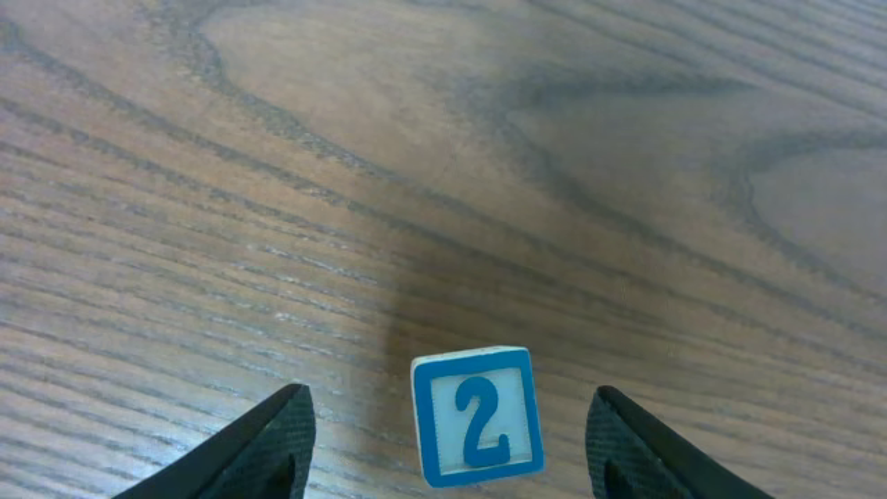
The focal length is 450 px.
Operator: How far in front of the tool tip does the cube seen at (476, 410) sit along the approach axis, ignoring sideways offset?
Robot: 1.0 cm.
